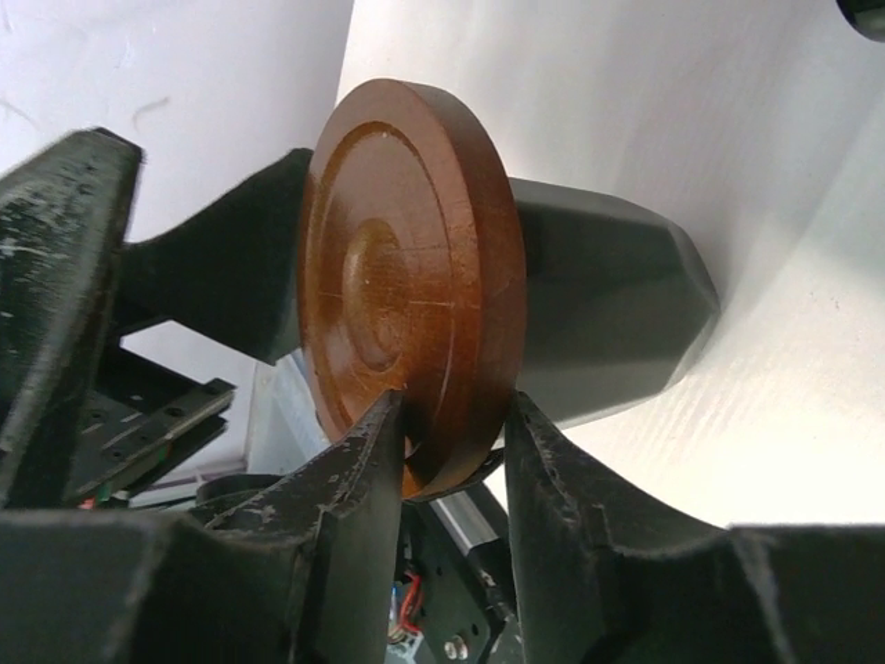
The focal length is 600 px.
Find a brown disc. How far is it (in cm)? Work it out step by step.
Location: (411, 235)
Endpoints: (411, 85), (411, 495)
Size in the image = 495 − 85 = 410 px
Actual size ≈ 9.5 cm
Distance from the camera = focal length × actual size ÷ size in the image = 600 × 9.5 ÷ 410 = 13.9 cm
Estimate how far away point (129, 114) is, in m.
0.449
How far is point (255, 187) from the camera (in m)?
0.204
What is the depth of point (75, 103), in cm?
42.9
